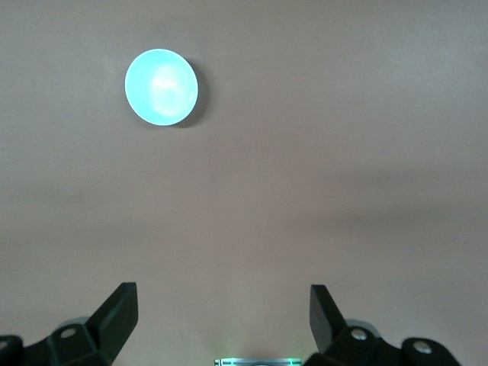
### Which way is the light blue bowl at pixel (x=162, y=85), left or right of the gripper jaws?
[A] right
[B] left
B

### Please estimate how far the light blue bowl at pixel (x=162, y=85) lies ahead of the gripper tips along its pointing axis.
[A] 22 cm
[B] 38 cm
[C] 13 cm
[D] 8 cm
B

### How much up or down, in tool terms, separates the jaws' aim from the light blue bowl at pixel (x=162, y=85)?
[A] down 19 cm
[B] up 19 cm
B

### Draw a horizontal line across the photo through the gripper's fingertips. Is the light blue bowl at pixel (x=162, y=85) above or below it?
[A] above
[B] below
A

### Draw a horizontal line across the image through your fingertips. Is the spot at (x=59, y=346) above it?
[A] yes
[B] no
B

